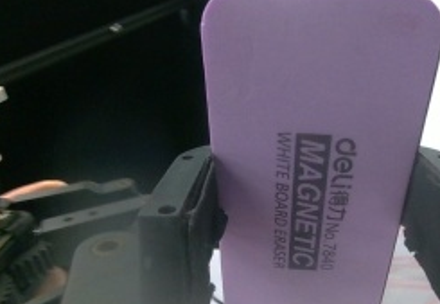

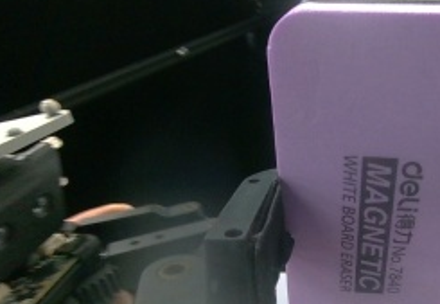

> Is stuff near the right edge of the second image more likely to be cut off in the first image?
no
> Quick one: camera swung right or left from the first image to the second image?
left
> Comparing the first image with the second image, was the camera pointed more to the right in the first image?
yes
